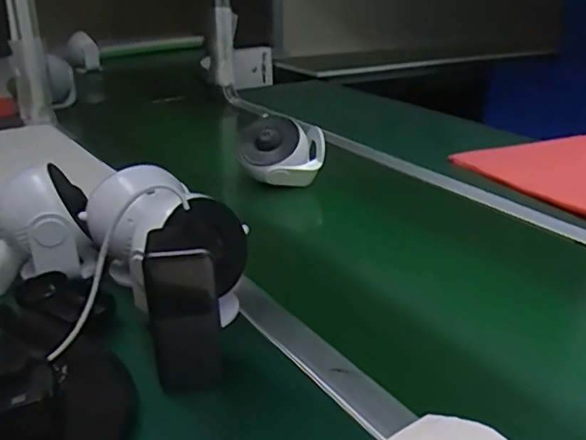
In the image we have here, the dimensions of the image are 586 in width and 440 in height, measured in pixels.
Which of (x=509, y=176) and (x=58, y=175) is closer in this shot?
(x=58, y=175)

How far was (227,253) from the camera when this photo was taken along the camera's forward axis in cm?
53.9

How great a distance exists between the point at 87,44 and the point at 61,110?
1.876 ft

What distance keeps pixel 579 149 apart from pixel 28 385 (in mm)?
1027

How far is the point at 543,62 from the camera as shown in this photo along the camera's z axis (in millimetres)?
2097

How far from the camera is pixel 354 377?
0.493 m

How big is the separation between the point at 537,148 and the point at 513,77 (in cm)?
118.4

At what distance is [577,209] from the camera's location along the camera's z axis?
99.9 centimetres

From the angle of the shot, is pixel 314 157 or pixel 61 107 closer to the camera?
pixel 314 157

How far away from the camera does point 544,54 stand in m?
2.059

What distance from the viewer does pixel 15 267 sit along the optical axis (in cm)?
62.9

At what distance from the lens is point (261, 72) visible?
1941 millimetres

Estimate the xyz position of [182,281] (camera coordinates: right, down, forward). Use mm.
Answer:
(-84, 47, 436)

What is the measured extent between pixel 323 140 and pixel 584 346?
715mm

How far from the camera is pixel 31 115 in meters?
1.211

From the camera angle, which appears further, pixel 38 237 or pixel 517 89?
pixel 517 89

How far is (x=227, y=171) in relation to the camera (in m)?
1.501

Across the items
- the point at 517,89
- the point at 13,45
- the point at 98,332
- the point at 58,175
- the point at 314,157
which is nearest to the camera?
the point at 98,332

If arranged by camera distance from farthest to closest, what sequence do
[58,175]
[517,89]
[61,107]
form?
[517,89] → [61,107] → [58,175]

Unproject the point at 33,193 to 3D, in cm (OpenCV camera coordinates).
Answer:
(-27.7, -2.8, 62.1)

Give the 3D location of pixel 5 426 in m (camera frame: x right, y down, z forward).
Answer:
(-0.203, 0.145, 0.410)

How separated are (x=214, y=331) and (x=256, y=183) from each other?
503 millimetres

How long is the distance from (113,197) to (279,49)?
59.47 inches
